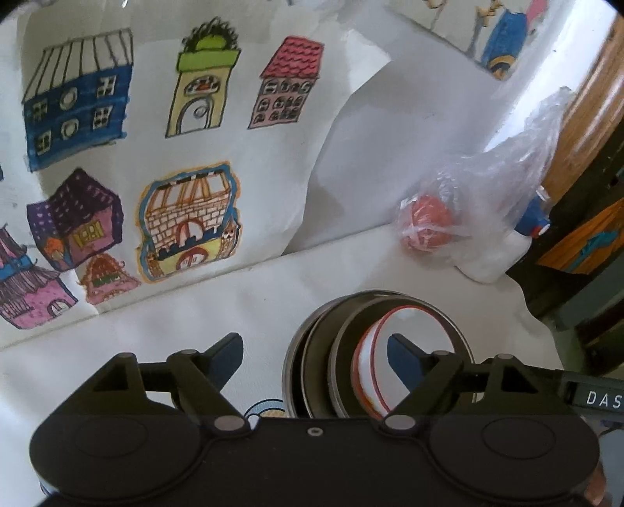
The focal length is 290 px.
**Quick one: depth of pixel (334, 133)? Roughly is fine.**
About 8in.

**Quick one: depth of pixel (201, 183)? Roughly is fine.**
About 7in.

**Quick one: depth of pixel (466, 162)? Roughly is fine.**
About 11in.

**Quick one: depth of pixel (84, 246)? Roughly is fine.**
About 6in.

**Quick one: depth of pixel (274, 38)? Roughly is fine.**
About 5in.

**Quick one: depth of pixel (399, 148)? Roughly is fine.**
About 10in.

